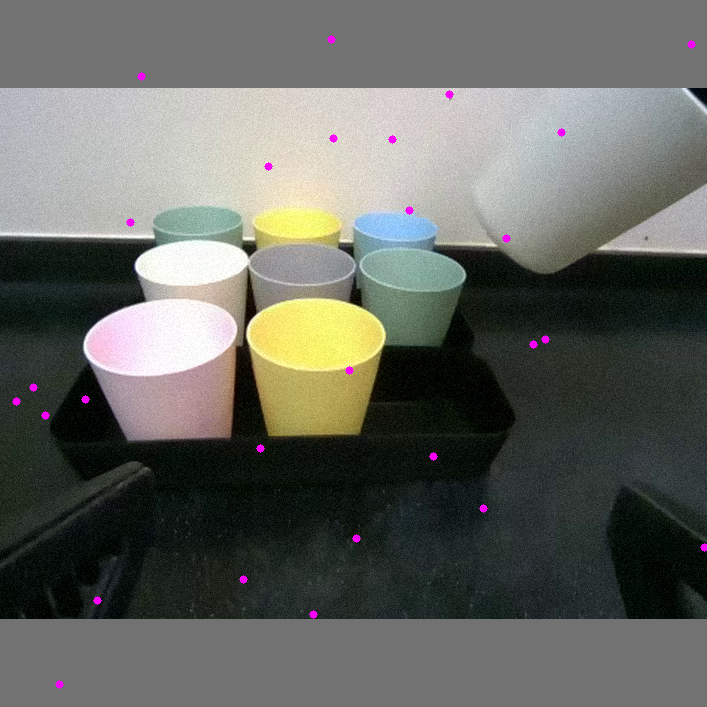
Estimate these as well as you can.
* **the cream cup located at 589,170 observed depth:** 174 millimetres.
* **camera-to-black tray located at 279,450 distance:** 260 millimetres.
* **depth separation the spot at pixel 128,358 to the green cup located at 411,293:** 52 millimetres.
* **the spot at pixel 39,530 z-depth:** 65 millimetres.
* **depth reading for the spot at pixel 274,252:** 356 millimetres.
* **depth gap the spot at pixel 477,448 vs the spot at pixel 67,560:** 199 millimetres.
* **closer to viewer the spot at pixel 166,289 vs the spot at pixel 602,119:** The spot at pixel 602,119.
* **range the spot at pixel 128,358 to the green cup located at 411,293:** 175 millimetres.
